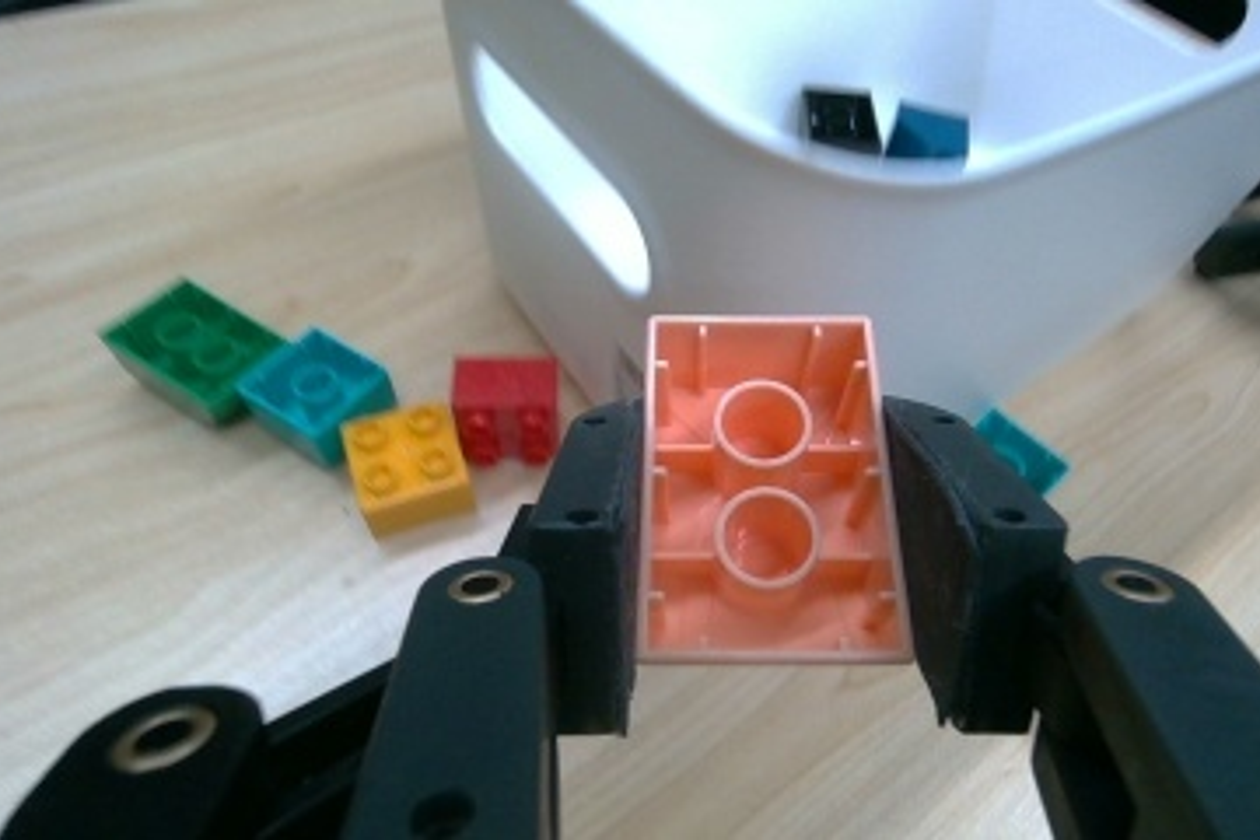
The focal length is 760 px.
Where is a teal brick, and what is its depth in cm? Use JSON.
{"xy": [316, 386], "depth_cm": 24.0}
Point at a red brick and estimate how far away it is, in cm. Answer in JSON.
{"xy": [505, 407], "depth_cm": 22.6}
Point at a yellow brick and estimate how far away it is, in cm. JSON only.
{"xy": [407, 463], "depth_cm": 22.5}
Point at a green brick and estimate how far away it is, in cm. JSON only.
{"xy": [190, 348], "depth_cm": 23.7}
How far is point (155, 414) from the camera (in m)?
0.246
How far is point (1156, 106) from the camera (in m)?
0.139
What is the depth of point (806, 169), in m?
0.118
